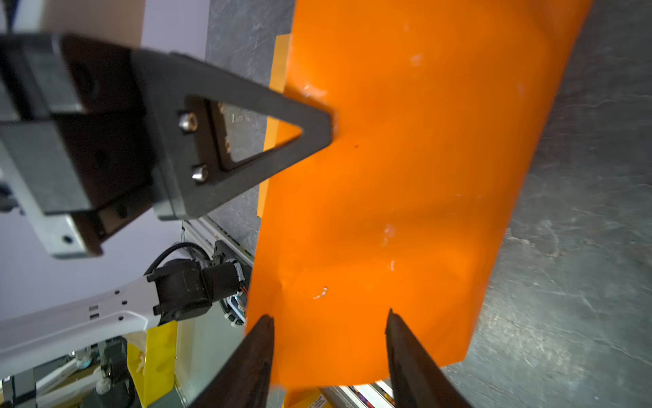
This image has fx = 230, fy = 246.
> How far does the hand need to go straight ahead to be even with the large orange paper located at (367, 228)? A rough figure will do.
About 0.06 meters, forward only.
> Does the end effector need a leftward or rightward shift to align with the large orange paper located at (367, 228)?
I'd say right.
